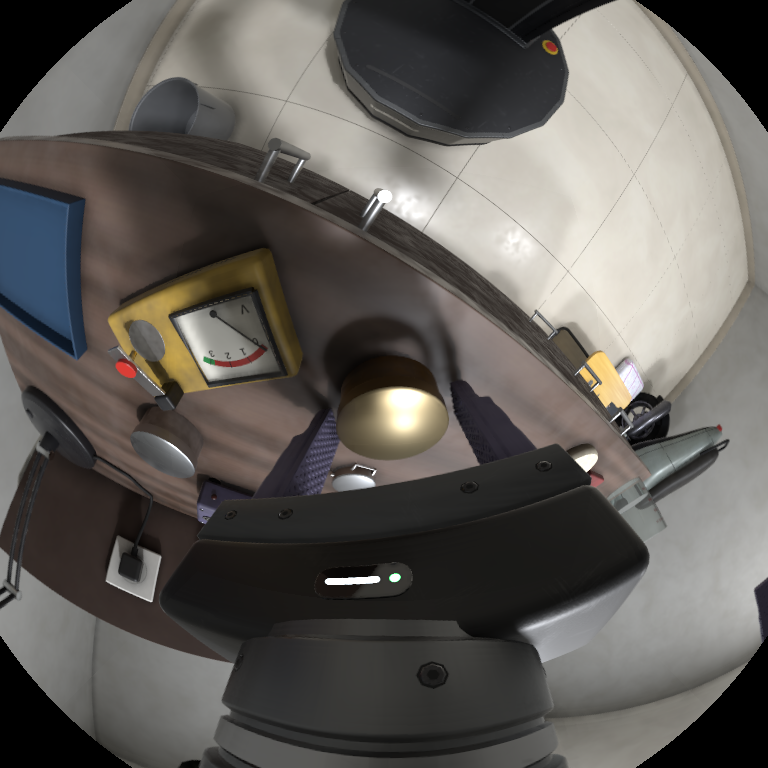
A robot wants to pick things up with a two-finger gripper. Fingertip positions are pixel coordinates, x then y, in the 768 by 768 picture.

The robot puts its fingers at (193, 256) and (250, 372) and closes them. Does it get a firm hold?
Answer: No

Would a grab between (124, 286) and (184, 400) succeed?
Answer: Yes

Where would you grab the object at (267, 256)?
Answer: [[169, 264], [215, 395]]

